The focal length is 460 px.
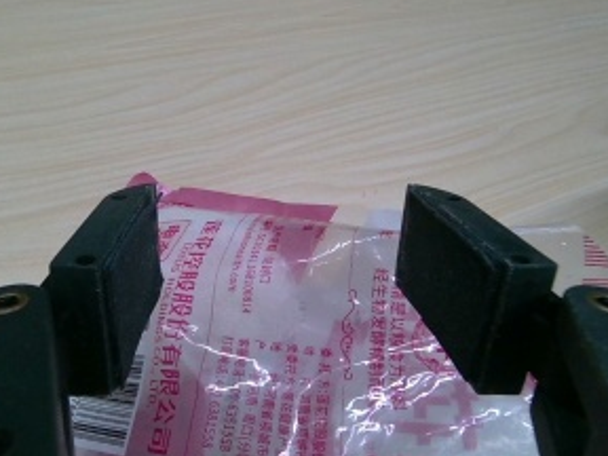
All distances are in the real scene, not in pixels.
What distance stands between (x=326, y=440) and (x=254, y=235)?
66 millimetres

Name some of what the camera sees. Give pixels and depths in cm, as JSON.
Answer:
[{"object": "bag", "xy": [279, 336], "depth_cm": 14.0}]

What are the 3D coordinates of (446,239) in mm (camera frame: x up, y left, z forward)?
(-2, -27, 91)

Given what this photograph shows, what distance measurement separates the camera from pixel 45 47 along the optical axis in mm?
285

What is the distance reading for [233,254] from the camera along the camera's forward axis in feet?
0.490

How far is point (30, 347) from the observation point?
0.057m

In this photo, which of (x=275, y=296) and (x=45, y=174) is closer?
(x=275, y=296)

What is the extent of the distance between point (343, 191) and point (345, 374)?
135mm

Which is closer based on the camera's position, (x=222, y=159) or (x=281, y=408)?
(x=281, y=408)

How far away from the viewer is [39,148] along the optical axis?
23.0cm

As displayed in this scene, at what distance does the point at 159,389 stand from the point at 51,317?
0.078m

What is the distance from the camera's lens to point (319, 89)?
31.1 cm

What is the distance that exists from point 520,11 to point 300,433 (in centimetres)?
45.7

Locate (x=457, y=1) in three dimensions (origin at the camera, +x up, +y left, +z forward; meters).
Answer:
(0.211, -0.141, 0.439)

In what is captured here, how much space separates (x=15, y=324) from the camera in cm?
6.1

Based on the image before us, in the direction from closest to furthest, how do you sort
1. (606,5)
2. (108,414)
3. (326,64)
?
(108,414), (326,64), (606,5)

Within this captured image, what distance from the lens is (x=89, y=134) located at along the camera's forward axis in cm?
24.4

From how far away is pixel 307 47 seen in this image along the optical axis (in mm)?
341
